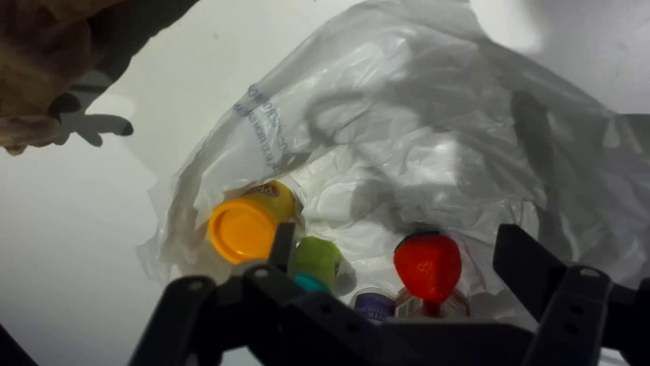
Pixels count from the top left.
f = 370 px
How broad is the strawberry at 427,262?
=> 4.5 centimetres.
